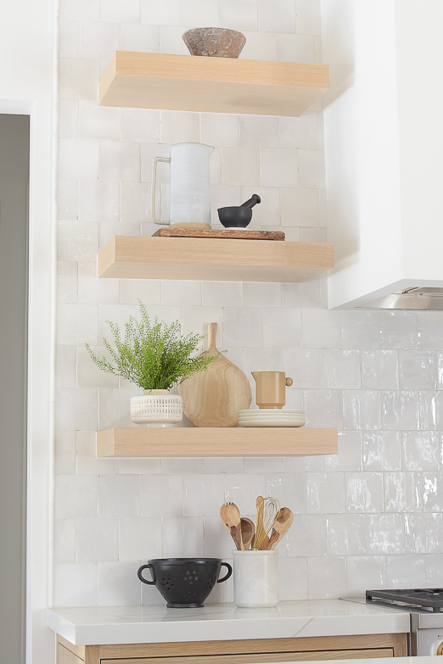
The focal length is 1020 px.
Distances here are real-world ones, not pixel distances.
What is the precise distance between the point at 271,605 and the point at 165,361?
0.75m

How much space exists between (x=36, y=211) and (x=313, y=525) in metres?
1.31

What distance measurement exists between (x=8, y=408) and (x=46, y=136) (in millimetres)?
1651

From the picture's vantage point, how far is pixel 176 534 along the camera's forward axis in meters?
3.12

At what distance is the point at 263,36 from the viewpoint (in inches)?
134

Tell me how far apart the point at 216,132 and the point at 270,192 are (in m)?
0.26

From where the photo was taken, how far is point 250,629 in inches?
103

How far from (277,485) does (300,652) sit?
64 cm

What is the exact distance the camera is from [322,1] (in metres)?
3.44

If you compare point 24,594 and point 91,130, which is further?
point 24,594

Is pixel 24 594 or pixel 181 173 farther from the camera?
pixel 24 594

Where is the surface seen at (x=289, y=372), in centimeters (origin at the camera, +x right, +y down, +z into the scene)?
(22, 13, 326)

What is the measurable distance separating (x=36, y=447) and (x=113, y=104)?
1.10m

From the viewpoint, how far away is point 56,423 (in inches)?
121

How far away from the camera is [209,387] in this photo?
308 centimetres

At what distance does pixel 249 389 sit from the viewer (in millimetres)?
3123

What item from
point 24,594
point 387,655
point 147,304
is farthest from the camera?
point 24,594

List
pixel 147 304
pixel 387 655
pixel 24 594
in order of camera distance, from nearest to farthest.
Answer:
pixel 387 655
pixel 147 304
pixel 24 594

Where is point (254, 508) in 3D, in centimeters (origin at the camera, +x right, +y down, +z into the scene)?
(10, 54, 317)

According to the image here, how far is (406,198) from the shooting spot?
2.77 m

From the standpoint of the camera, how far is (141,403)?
295 cm

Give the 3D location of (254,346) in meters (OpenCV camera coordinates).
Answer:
(0.10, 0.05, 3.26)

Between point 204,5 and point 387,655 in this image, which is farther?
point 204,5
